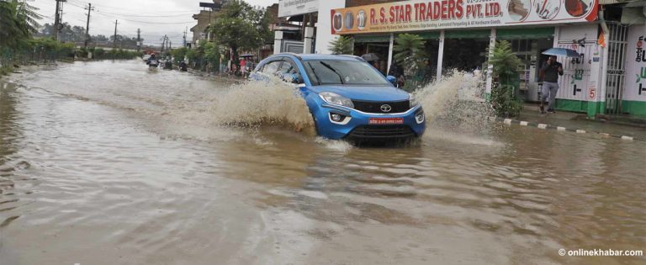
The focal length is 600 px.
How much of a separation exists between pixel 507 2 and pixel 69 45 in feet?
216

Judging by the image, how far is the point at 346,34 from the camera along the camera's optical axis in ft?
101

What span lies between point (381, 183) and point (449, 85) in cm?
646

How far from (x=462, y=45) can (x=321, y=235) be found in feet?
72.3

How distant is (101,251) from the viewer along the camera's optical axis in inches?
149

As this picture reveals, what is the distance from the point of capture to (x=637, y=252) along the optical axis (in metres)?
4.27

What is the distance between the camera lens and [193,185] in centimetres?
575

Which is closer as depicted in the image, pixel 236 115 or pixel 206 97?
pixel 236 115

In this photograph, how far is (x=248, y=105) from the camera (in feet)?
34.8

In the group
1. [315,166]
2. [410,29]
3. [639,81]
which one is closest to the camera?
[315,166]

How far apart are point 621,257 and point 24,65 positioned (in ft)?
134

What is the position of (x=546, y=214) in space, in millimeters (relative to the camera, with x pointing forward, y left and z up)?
(5262, -1960, -724)

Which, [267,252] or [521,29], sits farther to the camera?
[521,29]

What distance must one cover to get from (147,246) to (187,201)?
120cm

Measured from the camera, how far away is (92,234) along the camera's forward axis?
412 cm

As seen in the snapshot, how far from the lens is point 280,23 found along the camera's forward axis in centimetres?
5275

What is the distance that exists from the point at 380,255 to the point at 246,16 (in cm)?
5140

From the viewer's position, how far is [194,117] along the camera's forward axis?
11.8m

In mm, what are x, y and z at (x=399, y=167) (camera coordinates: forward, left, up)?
(7352, -944, -433)

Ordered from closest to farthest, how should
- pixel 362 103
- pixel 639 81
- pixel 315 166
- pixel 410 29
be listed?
pixel 315 166 → pixel 362 103 → pixel 639 81 → pixel 410 29

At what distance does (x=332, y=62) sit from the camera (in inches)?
404

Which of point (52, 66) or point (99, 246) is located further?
point (52, 66)

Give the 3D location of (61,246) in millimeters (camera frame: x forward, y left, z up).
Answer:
(3846, 1676, -729)
